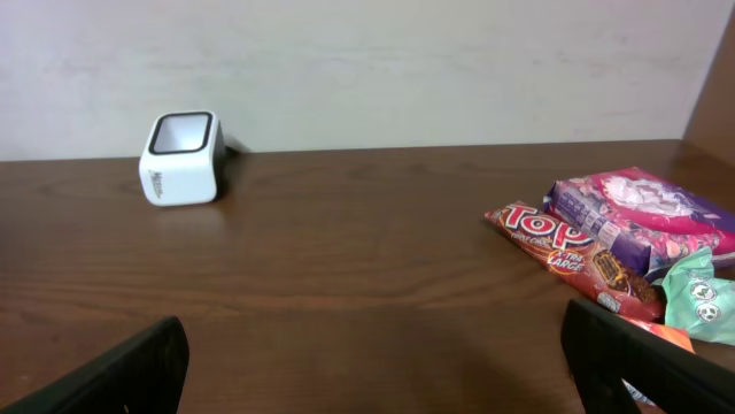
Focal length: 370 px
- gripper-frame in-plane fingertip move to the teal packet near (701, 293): Right by 244 millimeters and down by 99 millimeters.
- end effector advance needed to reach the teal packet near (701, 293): 148 millimeters.
